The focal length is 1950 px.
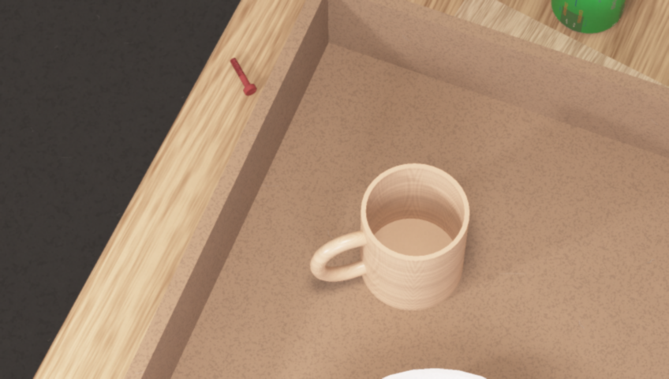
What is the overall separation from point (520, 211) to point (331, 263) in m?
0.135

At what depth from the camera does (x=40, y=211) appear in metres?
2.122

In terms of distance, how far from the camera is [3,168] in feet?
7.042

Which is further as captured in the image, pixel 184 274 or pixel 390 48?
pixel 390 48

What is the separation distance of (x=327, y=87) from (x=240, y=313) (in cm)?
18.4

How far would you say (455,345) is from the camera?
4.240 feet

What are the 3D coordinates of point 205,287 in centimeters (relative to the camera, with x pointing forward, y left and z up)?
(128.9, 8.5, -6.4)

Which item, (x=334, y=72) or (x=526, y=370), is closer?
(x=526, y=370)

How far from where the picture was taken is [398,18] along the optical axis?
1.336 meters

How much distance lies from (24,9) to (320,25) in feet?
3.132

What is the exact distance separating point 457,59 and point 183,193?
0.693 feet

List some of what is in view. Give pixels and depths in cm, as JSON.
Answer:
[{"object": "bolt", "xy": [243, 78], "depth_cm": 138.3}]

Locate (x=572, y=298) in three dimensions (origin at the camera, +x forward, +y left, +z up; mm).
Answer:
(1308, -159, -73)

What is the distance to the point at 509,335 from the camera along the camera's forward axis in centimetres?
129.5

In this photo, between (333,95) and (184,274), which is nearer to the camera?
(184,274)

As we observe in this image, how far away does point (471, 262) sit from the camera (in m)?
1.320

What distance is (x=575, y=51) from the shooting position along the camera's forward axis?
1399 mm

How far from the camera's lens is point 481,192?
4.411 feet
